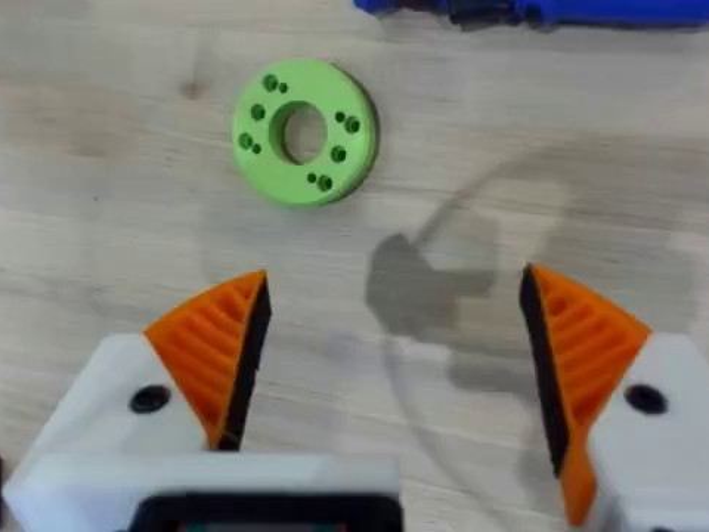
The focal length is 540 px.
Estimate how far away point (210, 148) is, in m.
0.361
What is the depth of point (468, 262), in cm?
33.0
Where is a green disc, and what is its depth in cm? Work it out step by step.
Position in the image: (302, 82)
Edges: (305, 59), (305, 204)
Size in pixels = 204 - 59 = 145 px
Physical size ≈ 8.5 cm
Depth = focal length * physical size / size in pixels = 540 * 8.5 / 145 = 31.7 cm
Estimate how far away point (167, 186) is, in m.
0.371
